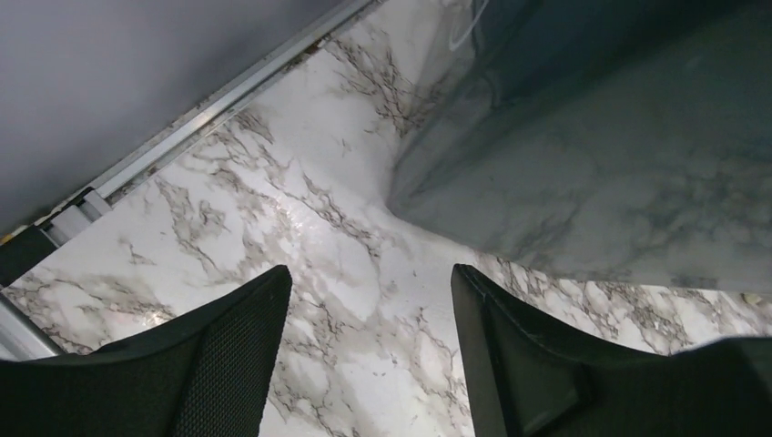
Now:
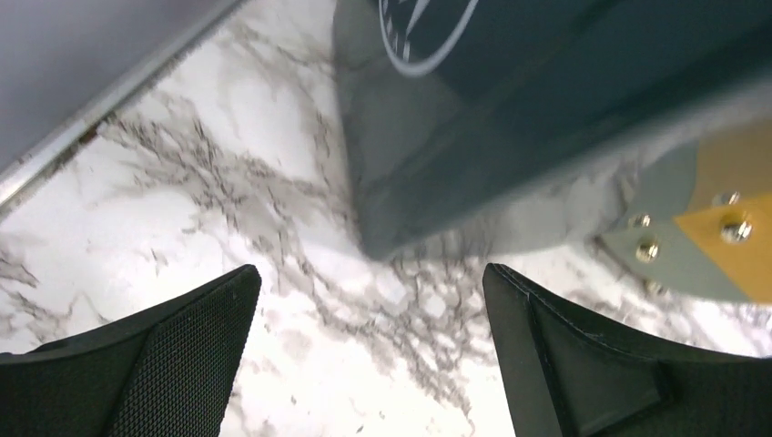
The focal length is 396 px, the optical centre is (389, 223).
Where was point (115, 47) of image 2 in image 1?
out of view
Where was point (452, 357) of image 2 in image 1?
[541, 287]
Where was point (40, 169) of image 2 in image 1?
[284, 65]
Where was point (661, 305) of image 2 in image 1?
[762, 316]
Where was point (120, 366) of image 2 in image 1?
on the gripper
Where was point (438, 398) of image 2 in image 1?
hidden
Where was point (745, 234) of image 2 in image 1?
out of view
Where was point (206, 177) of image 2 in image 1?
[387, 94]
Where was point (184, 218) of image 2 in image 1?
[367, 122]
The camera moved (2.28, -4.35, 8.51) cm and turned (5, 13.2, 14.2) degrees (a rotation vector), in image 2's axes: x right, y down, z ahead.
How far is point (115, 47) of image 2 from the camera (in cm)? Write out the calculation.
In image 1: out of view, so can't triangulate
Depth ≈ 29.8 cm
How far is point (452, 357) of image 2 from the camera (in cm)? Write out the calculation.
In image 1: (541, 287)
Lens distortion: small
Without the rotation = (541, 287) rotated by (-5, -13.2, -14.2) degrees = (460, 291)
Disparity in y = 291 − 357 = -66 px
Pixels from centre = 291 − 223 = 68 px
Depth = (focal length × move down − pixels from centre × move ahead) ÷ disparity = (396 × (-4.35) − 68 × 8.51) ÷ (-66) = (-1722.6 − 578.68) ÷ (-66) = -2301.28 ÷ (-66) = 34.9 cm
